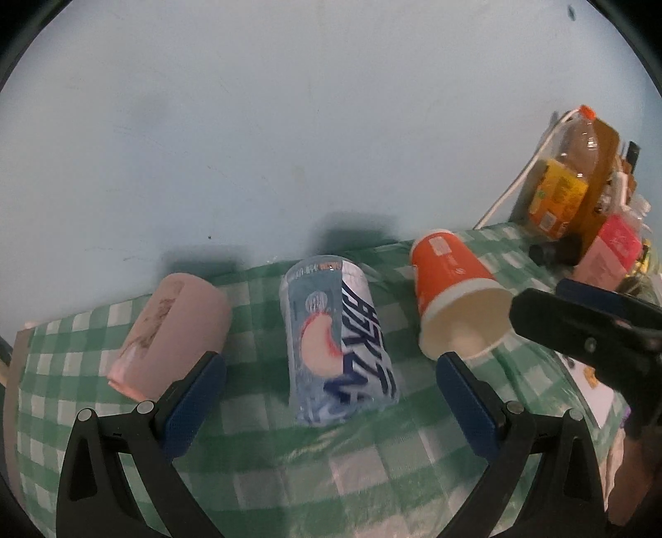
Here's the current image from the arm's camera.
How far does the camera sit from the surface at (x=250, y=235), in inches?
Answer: 9.6 inches
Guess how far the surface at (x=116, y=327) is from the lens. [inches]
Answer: 7.8 inches
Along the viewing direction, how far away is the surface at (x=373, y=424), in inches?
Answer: 6.4 inches
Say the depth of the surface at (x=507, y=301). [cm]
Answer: 15.2 centimetres
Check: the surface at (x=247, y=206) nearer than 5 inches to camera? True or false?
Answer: False
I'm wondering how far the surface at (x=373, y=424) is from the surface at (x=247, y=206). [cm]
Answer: 21.2 centimetres
